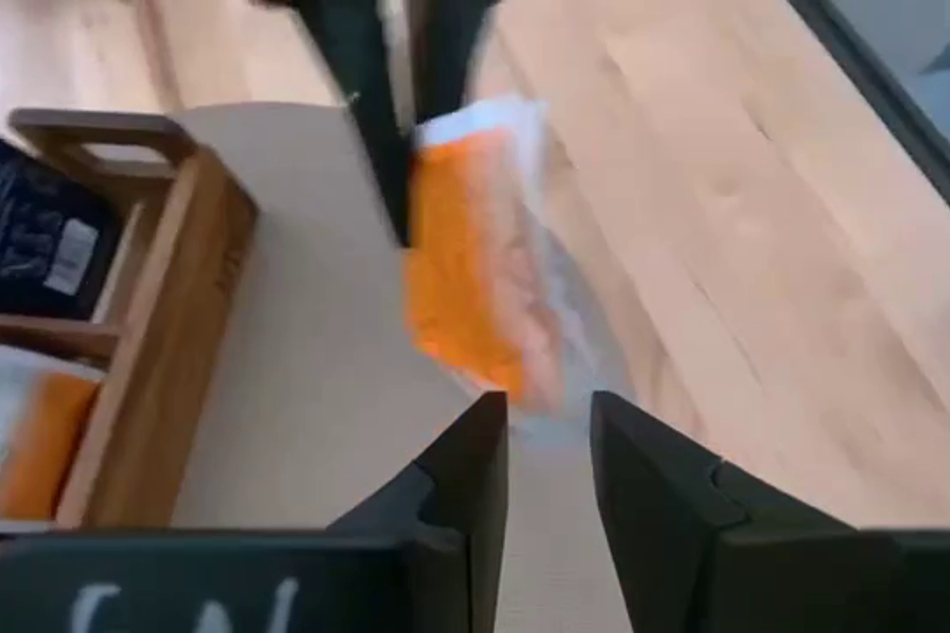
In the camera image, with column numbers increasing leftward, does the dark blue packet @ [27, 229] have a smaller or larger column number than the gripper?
larger
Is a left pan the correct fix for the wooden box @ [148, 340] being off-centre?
yes
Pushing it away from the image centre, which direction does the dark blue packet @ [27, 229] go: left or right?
left
